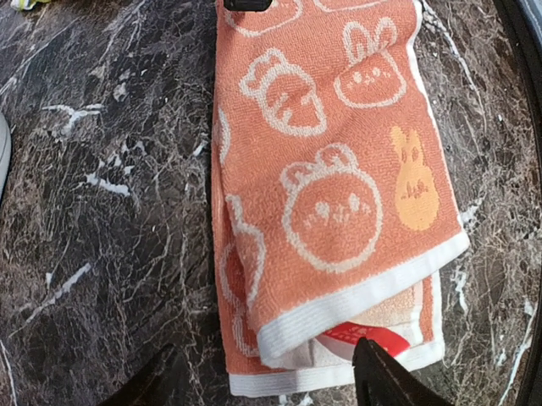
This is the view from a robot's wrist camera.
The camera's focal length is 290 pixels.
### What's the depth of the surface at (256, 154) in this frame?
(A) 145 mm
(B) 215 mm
A

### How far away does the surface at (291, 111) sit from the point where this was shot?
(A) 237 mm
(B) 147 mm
B

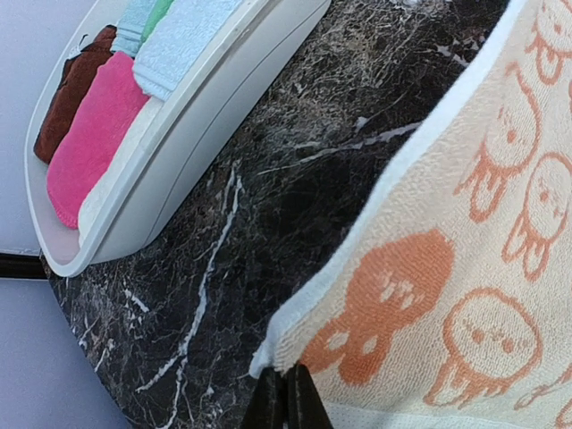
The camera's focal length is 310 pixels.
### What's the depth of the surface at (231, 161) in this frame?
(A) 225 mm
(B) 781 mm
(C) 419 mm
A

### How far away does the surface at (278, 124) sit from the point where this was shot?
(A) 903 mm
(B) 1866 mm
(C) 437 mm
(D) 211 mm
D

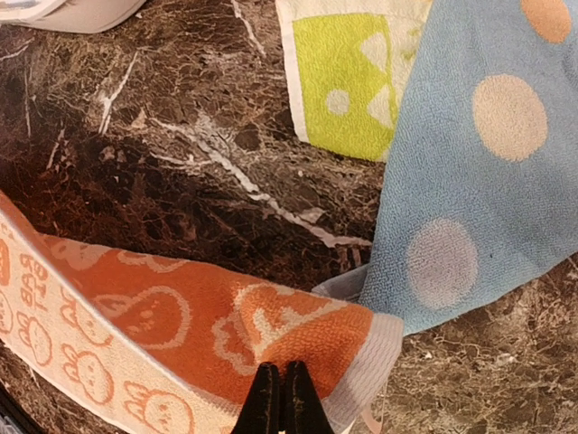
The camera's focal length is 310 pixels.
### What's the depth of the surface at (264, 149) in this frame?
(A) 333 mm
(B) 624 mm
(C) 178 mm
C

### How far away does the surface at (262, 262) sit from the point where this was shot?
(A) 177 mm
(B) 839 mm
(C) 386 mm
A

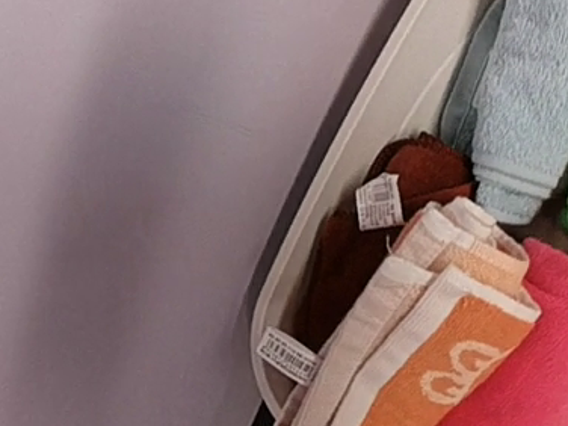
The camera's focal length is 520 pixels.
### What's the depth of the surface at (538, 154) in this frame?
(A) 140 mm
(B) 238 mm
B

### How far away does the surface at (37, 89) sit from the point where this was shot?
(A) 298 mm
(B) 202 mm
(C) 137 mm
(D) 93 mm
B

